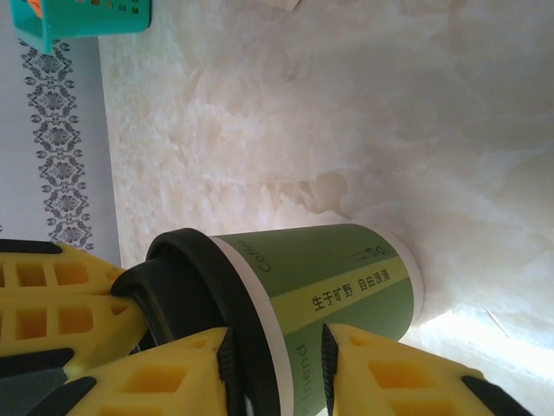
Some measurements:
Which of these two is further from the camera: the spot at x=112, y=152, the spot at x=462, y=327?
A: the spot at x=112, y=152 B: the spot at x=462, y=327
A: the spot at x=112, y=152
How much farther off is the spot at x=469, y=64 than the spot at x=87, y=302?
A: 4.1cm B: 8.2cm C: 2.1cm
C: 2.1cm
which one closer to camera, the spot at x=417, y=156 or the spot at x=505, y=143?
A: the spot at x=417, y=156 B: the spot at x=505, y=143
B: the spot at x=505, y=143
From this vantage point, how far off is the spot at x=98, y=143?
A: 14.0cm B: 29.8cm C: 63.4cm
C: 63.4cm
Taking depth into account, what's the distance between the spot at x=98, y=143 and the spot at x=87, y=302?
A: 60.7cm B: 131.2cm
A: 60.7cm
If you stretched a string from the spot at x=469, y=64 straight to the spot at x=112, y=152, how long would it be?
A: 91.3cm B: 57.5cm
B: 57.5cm
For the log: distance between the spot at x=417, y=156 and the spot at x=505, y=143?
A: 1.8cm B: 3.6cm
B: 3.6cm
